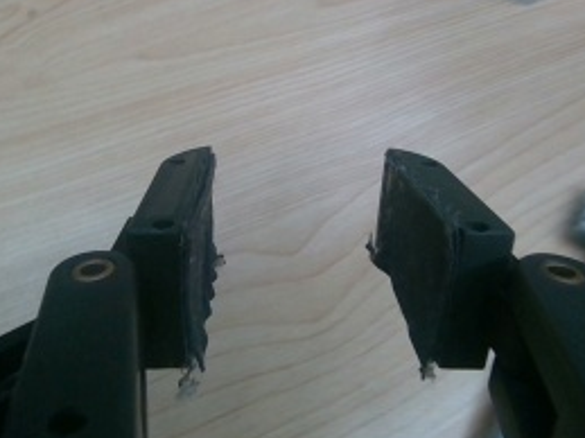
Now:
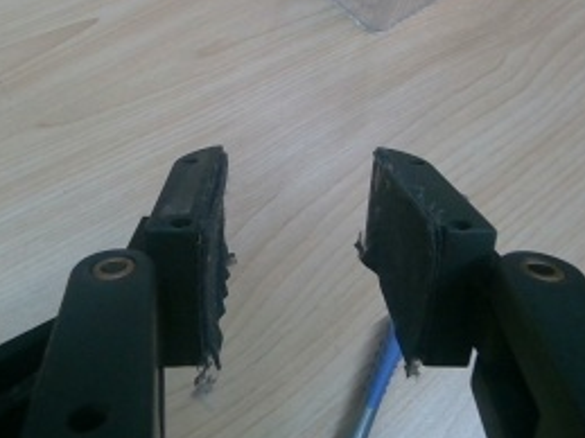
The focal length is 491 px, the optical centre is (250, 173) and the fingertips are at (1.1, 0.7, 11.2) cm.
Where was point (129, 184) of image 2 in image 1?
[233, 130]
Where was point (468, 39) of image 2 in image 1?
out of view
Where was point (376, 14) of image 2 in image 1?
out of view
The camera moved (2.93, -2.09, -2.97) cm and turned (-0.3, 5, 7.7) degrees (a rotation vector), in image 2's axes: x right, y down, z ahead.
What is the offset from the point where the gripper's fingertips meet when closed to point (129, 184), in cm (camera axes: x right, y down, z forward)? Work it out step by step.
Same point in image 1: (233, 130)
Lens distortion: small
Without the rotation = (233, 130) rotated by (0.3, -5, -7.7) degrees = (184, 133)
Disparity in x = 184 - 129 = 55 px
Pixels from centre = 184 - 250 = -66 px
Depth = (focal length * move right - pixels from centre * move ahead) / disparity = (491 * 2.93 - (-66) * (-2.97)) / 55 = (1438.63 - 196.02) / 55 = 1242.61 / 55 = 22.6 cm
Right of the camera = (x - centre x) * depth / focal length = (129 - 250) * 22.6 / 491 = -5.6 cm
Down from the camera = (y - centre y) * depth / focal length = (184 - 173) * 22.6 / 491 = 0.5 cm
Offset = (right, down, depth) - fingertips = (-5.6, 0.5, 22.6) - (1.1, 0.7, 11.2) = (-6.7, -0.2, 11.4) cm
Would the fingertips close on that exact spot? no
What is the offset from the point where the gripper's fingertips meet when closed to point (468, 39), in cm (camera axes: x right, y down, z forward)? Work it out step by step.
Same point in image 1: out of view, so can't triangulate
Depth ~ 28.5 cm
Right of the camera = (x - centre x) * depth / focal length = (468 - 250) * 28.5 / 491 = 12.7 cm
Down from the camera = (y - centre y) * depth / focal length = (39 - 173) * 28.5 / 491 = -7.8 cm
Offset = (right, down, depth) - fingertips = (12.7, -7.8, 28.5) - (1.1, 0.7, 11.2) = (11.6, -8.5, 17.3) cm
Would the fingertips close on that exact spot? no
